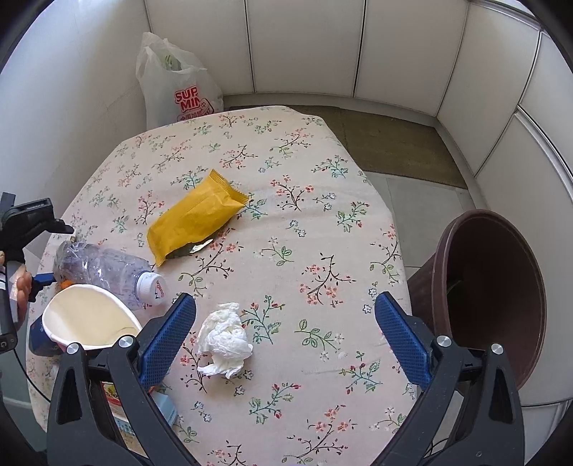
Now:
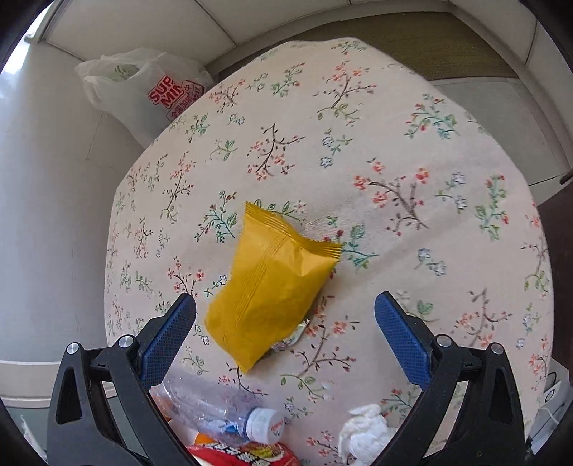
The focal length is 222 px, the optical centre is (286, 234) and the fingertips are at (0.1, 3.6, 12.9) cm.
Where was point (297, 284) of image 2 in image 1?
[219, 208]
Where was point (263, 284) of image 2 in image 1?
[201, 203]
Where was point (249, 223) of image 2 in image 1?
[208, 179]
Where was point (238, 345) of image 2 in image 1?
[168, 235]
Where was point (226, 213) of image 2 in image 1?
[196, 176]
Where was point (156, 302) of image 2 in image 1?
[117, 216]
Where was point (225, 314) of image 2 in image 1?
[168, 217]
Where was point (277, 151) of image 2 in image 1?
[240, 157]
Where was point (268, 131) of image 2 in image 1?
[241, 147]
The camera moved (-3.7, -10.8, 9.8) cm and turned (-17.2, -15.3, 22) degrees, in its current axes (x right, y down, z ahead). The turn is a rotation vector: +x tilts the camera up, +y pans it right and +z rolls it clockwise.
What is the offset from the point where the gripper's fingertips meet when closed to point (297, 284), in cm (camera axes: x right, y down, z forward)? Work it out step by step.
Match in image 1: (219, 208)
Lens distortion: small
With the camera's turn undone = (219, 208) rotated by (17.2, 15.3, -22) degrees = (259, 157)
Shift in y = 157 − 284 = -127 px
Pixels from centre = 157 − 234 = -77 px
Depth = (focal length × move down − pixels from centre × move ahead) ÷ shift = (222 × (-10.8) − (-77) × 9.8) ÷ (-127) = (-2397.6 − (-754.6)) ÷ (-127) = -1643 ÷ (-127) = 12.9 cm
Right of the camera = (x − centre x) × depth ÷ focal length = (297 − 286) × 12.9 ÷ 222 = 0.6 cm
Down from the camera = (y − centre y) × depth ÷ focal length = (284 − 234) × 12.9 ÷ 222 = 2.9 cm
From the fingertips = (right, down, depth) − fingertips = (0.6, 2.9, 12.9) − (0.1, 3.6, 12.9) = (0.5, -0.7, 0.0) cm
Would the fingertips close on that exact spot? yes
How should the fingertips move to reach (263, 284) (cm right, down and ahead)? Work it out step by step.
Match in image 1: (201, 203)
Lens distortion: small
With the camera's turn undone = (201, 203) rotated by (17.2, 15.3, -22) degrees = (242, 160)
Shift in y = 160 − 284 = -124 px
Pixels from centre = 160 − 234 = -74 px
Depth = (focal length × move down − pixels from centre × move ahead) ÷ shift = (222 × (-10.8) − (-74) × 9.8) ÷ (-124) = (-2397.6 − (-725.2)) ÷ (-124) = -1672.4 ÷ (-124) = 13.5 cm
Right of the camera = (x − centre x) × depth ÷ focal length = (263 − 286) × 13.5 ÷ 222 = -1.4 cm
Down from the camera = (y − centre y) × depth ÷ focal length = (284 − 234) × 13.5 ÷ 222 = 3.0 cm
From the fingertips = (right, down, depth) − fingertips = (-1.4, 3.0, 13.5) − (0.1, 3.6, 12.9) = (-1.5, -0.6, 0.6) cm
Would the fingertips close on that exact spot? maybe
